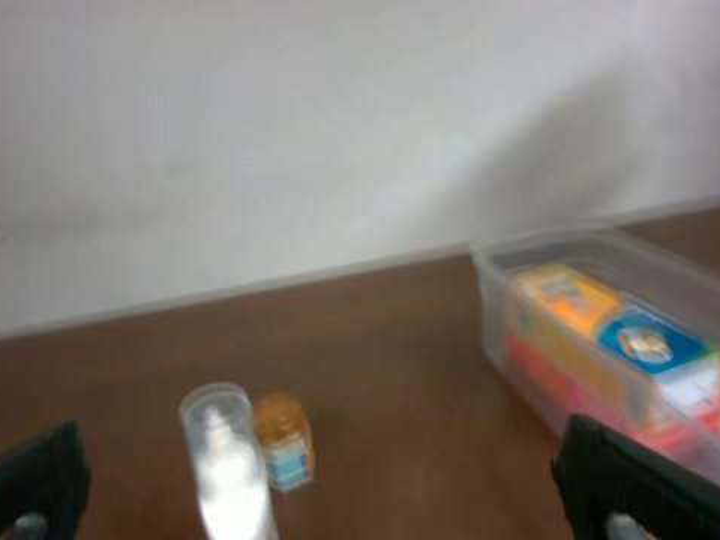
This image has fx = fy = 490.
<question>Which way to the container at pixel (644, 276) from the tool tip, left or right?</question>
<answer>In the photo, the container at pixel (644, 276) is found to the right of the gripper.</answer>
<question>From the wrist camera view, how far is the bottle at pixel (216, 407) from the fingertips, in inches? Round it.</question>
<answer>The bottle at pixel (216, 407) sits 5 in from the gripper's fingertips.</answer>
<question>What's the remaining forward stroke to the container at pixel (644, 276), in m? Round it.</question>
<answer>In the pointing direction, the distance still to close between the jaws and the container at pixel (644, 276) is 0.30 m.</answer>
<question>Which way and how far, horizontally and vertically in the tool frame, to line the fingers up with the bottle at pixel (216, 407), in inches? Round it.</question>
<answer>The sideways and vertical offset from the gripper's axis to the bottle at pixel (216, 407) is 2 in to the left and 3 in down.</answer>
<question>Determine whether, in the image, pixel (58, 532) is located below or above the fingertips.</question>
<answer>In the image, pixel (58, 532) is below the fingertips.</answer>
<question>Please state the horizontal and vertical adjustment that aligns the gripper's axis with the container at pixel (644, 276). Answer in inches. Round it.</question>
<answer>The sideways and vertical offset from the gripper's axis to the container at pixel (644, 276) is 11 in to the right and 4 in down.</answer>
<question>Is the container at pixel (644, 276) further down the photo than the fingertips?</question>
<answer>No.</answer>
